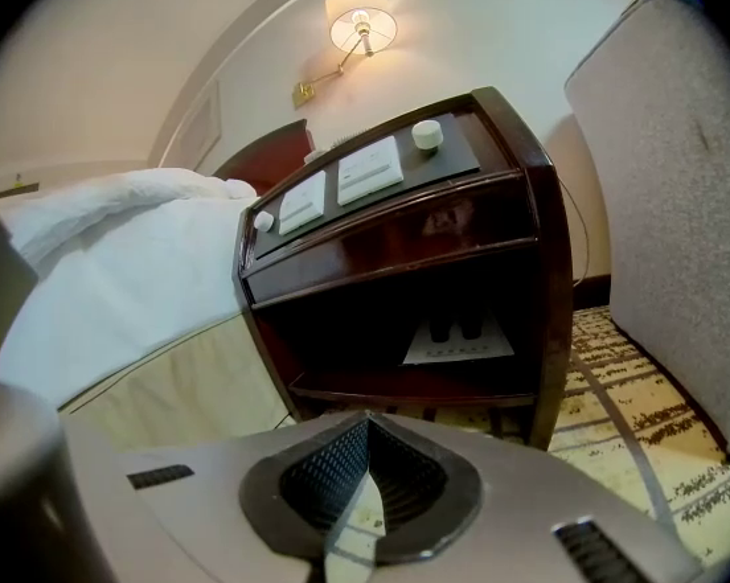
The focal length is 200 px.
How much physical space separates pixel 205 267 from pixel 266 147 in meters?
0.86

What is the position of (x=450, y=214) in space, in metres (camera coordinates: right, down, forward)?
(0.086, -0.080, 0.191)

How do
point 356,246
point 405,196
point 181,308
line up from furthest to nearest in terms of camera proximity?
1. point 181,308
2. point 356,246
3. point 405,196

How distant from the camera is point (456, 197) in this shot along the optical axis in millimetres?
184

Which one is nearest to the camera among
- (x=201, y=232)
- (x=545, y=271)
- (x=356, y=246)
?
(x=545, y=271)

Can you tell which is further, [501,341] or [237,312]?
[237,312]

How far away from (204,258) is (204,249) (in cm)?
2.0

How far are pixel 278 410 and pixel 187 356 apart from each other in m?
0.25

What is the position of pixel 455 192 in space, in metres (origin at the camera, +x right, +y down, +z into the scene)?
(0.090, -0.101, 0.182)

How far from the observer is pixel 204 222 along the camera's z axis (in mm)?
351

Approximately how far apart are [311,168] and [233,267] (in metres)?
0.24

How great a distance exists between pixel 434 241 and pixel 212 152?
167.9cm

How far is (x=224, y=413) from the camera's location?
29.8 centimetres

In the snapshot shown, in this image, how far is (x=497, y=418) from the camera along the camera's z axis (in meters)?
0.28

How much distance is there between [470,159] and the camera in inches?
7.20

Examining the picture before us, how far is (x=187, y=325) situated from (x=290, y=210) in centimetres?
27.3

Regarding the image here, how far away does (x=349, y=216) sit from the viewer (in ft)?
0.81

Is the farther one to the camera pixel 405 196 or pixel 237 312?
pixel 237 312

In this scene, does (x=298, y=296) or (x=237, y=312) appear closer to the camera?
(x=298, y=296)

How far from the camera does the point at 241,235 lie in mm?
370

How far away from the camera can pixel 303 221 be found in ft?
0.92

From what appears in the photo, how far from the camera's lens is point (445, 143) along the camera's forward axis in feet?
0.66

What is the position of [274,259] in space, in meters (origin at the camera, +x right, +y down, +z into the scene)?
(-0.143, -0.052, 0.303)
